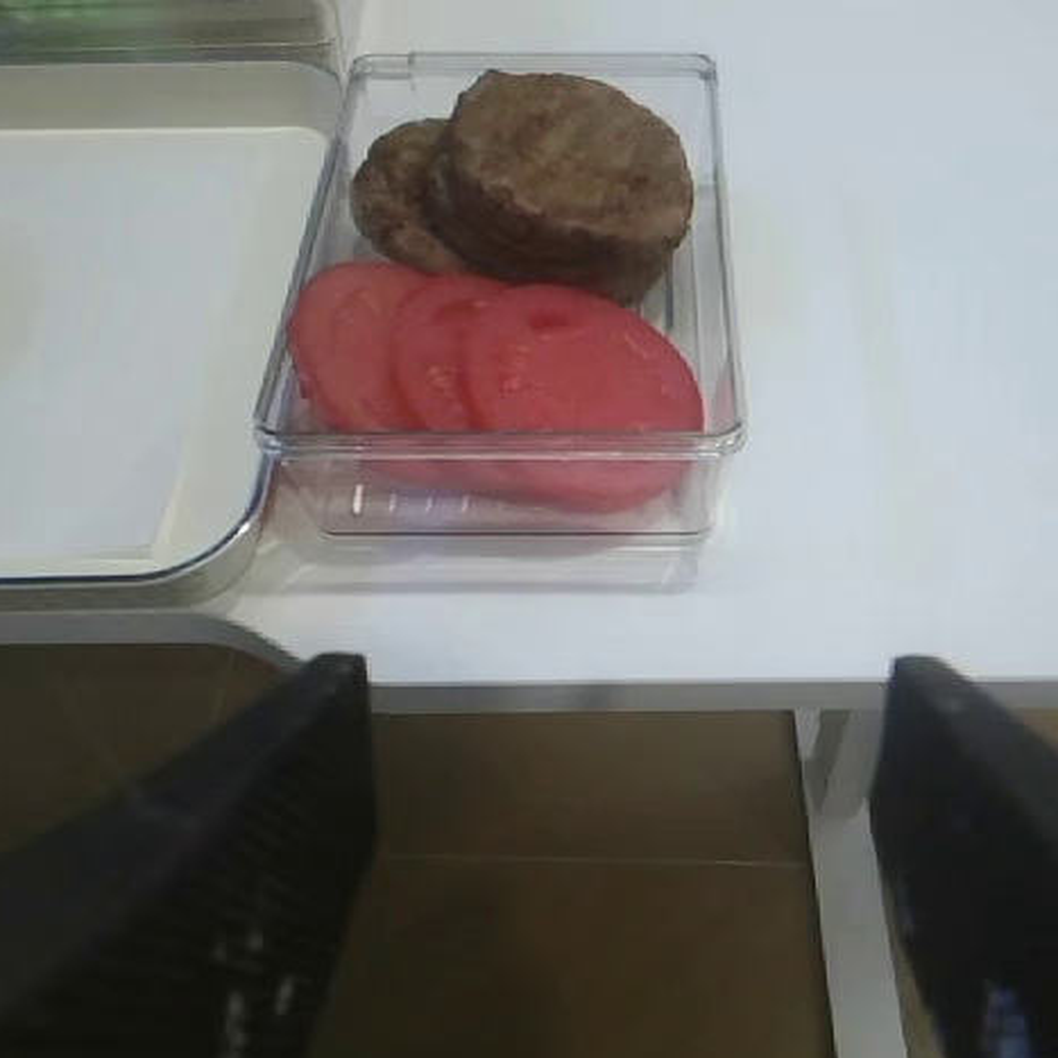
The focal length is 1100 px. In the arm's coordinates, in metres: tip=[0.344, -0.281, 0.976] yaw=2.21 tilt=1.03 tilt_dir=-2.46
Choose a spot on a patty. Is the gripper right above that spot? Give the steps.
Patty: at (386, 193)
Where the gripper would land: (667, 1055)
Offset right in the image ≈ -0.089 m
Offset up in the image ≈ 0.258 m
Image right, in the arm's axes = (cos(yaw), sin(yaw)) = (cos(2.21), sin(2.21)) = (-0.597, 0.803)
Image up, in the arm's axes = (-sin(yaw), cos(yaw)) = (-0.803, -0.597)
Move = offset right × image right + offset up × image up = -0.089 × (-0.597, 0.803) + 0.258 × (-0.803, -0.597) = (-0.154, -0.225) m
Target = tip + move = (0.344, -0.281) + (-0.154, -0.225) = (0.190, -0.506) m
Distance to move = √((-0.154)² + (-0.225)²) = 0.273 m
Lined up (within 0.02 m)? 0.273 ≥ 0.02, so no
